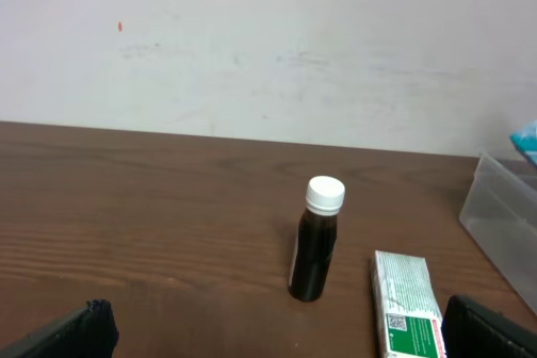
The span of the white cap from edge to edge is twenty-seven millimetres.
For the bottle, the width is thirty-one millimetres.
